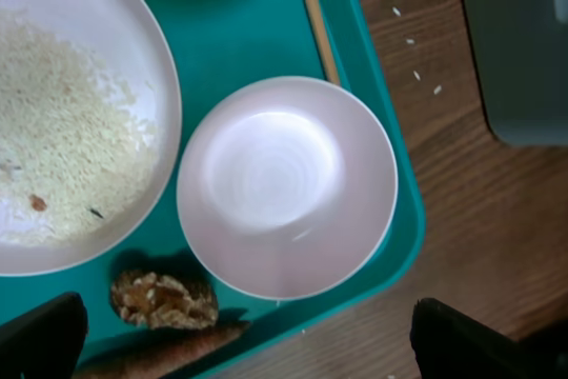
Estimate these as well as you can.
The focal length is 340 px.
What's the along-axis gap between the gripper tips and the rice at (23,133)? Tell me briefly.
Estimated 0.113 m.
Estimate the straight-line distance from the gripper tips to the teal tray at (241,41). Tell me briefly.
About 0.168 m.
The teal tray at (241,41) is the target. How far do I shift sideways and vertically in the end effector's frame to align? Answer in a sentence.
Move the gripper 0.005 m left and 0.062 m up.
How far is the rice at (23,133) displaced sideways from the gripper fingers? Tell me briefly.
Roughly 0.126 m left.
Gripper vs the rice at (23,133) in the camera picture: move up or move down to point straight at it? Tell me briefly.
Up, in the image.
